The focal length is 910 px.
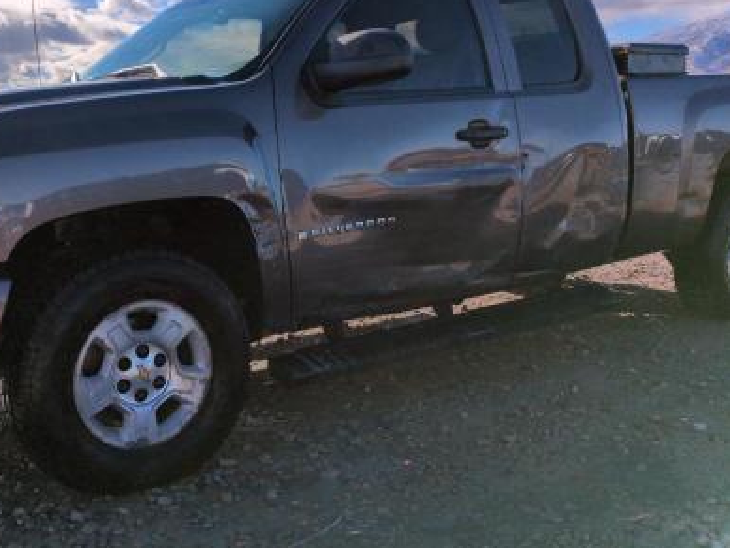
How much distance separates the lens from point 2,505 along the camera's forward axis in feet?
10.7

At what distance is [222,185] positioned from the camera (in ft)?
11.0

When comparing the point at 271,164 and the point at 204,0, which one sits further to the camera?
the point at 204,0

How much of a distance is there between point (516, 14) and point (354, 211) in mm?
1594

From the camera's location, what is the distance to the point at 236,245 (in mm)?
3620

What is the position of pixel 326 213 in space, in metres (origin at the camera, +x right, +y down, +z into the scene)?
(-0.16, -0.24, 3.66)

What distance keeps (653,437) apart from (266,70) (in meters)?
2.28

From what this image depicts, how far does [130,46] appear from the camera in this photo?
4502 mm

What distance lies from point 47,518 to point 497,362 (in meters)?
2.72

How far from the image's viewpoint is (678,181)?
17.2 ft

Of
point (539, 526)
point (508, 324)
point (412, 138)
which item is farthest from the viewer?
point (508, 324)

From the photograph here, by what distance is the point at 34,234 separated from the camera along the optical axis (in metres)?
3.19

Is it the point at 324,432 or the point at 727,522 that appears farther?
the point at 324,432

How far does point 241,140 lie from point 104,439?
1.22 m

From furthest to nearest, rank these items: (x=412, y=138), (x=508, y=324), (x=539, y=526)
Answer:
1. (x=508, y=324)
2. (x=412, y=138)
3. (x=539, y=526)

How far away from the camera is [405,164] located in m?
3.87

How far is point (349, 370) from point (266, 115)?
118 centimetres

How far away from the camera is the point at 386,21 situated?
408 centimetres

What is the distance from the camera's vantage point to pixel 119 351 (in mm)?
3217

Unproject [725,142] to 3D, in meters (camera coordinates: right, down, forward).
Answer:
(2.11, -0.78, 5.49)

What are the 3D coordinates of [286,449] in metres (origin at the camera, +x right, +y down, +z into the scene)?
(-0.33, 0.74, 3.86)

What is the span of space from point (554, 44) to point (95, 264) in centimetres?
274
